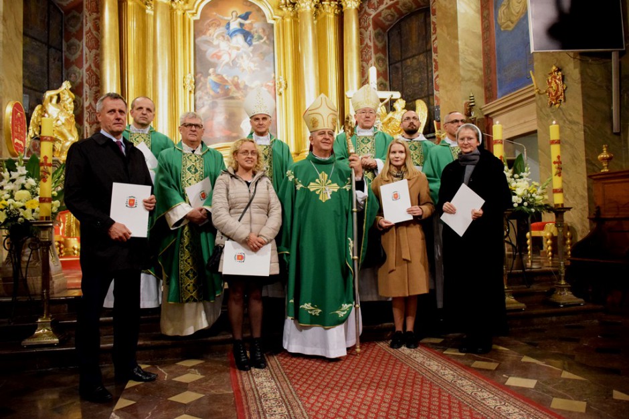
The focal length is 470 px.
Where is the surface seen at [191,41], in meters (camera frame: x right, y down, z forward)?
(-2.69, -3.68, 10.31)

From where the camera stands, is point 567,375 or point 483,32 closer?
point 567,375

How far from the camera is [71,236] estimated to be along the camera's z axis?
7.82m

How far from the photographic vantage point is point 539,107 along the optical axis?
6.83 meters

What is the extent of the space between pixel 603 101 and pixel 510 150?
2450 millimetres

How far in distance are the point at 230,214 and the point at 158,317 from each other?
53.6 inches

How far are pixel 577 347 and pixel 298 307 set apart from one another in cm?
219

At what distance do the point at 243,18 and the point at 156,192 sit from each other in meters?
8.24

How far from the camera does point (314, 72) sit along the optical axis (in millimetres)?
10312

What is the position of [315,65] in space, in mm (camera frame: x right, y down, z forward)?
(22, -3160, 10344)

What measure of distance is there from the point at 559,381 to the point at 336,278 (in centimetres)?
155

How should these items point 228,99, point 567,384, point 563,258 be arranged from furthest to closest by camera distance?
point 228,99, point 563,258, point 567,384

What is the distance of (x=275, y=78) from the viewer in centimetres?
1064

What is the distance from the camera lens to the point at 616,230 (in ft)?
17.0

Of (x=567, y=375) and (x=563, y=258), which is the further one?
(x=563, y=258)

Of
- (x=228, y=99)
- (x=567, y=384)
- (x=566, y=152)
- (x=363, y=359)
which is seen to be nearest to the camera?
(x=567, y=384)

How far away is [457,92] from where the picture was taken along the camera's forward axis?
29.0 ft

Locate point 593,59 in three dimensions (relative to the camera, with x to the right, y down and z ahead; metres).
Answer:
(3.69, -1.98, 6.25)

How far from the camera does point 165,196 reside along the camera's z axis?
137 inches

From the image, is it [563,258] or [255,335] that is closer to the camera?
[255,335]

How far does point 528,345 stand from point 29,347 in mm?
3784

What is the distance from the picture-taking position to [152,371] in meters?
3.31

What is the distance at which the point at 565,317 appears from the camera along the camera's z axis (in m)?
4.52
